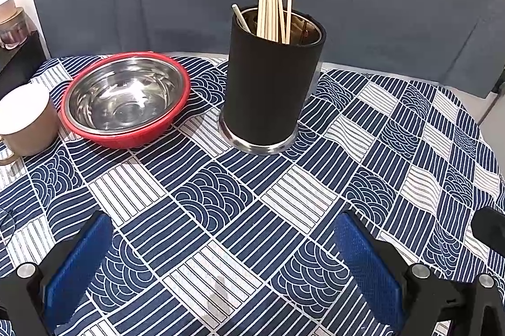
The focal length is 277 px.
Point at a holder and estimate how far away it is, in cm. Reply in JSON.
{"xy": [272, 82], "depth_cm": 29.3}
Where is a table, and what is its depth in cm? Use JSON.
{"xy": [223, 184], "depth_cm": 33.3}
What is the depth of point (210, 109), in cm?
42.2
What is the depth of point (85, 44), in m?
0.487
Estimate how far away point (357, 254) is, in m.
0.088
